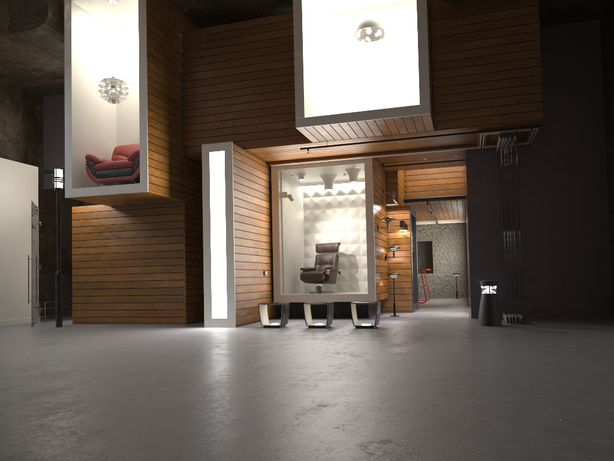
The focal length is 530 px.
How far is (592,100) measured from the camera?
29.7 ft

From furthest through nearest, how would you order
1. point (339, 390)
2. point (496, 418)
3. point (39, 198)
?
1. point (39, 198)
2. point (339, 390)
3. point (496, 418)

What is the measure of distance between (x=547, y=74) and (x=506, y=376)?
7.16 meters

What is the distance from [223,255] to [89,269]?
309 cm

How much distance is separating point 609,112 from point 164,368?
8.07m

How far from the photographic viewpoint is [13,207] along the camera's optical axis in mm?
10386

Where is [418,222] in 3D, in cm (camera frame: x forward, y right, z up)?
(1743, 365, 112)

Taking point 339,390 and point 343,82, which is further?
point 343,82

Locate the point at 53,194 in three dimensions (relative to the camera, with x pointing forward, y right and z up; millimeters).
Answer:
(12412, -5935, 1468)

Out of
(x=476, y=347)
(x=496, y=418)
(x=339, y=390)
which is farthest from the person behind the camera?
(x=476, y=347)

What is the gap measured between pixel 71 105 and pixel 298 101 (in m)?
3.97

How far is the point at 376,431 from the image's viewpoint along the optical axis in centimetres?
266

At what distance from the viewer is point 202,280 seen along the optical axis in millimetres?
10178

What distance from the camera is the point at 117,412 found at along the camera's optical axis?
316cm

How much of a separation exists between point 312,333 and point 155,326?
319 centimetres

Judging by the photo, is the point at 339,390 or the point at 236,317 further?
the point at 236,317

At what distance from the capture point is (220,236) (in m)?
8.86

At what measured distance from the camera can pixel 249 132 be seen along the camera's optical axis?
9.34 m

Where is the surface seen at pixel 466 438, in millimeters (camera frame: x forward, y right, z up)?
(2514, 756, -858)

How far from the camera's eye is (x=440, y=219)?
16.6 m

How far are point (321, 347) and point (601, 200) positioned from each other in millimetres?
5982

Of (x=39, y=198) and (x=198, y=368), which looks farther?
(x=39, y=198)

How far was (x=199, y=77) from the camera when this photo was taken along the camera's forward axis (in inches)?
379
